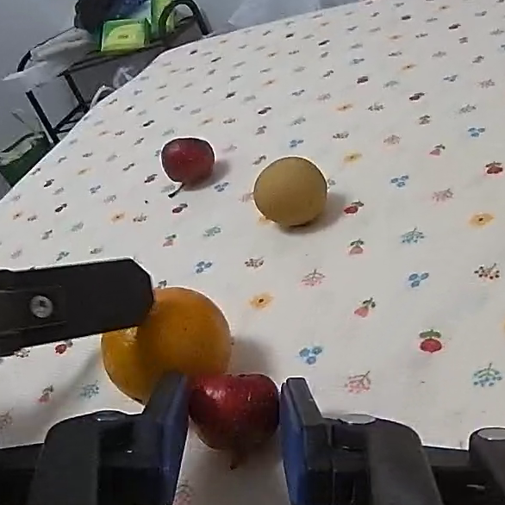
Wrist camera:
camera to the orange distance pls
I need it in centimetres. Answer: 17.6
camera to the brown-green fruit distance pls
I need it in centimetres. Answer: 23.6
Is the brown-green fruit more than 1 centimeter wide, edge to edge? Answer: Yep.
